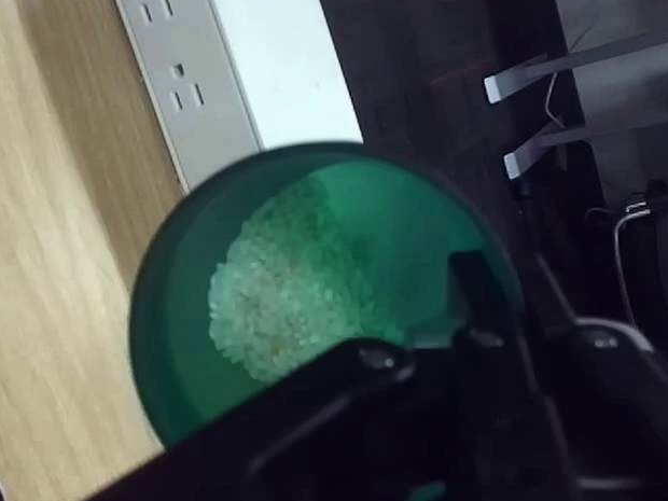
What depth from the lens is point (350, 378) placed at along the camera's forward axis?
116 mm

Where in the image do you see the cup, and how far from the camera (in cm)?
(415,233), 16.8 cm

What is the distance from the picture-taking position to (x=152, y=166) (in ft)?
1.16

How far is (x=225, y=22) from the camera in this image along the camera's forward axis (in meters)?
0.32

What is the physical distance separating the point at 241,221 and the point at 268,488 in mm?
79

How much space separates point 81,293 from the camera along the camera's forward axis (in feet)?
1.04

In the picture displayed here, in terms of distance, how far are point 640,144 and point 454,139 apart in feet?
4.22

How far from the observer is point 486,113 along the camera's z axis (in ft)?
9.42

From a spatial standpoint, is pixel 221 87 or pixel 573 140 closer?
pixel 221 87

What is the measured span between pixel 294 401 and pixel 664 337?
302.9cm

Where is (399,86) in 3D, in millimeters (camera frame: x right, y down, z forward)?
(195, -490, 2334)

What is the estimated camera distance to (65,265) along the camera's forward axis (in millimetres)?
312

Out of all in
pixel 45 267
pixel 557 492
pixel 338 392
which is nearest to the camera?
pixel 557 492

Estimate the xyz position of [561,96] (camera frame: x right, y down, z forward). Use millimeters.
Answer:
(1056, -715, 3601)

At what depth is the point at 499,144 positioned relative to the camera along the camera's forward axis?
116.60 inches

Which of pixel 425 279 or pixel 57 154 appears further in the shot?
pixel 57 154

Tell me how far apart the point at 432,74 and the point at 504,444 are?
2538mm

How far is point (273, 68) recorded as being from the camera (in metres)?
0.34
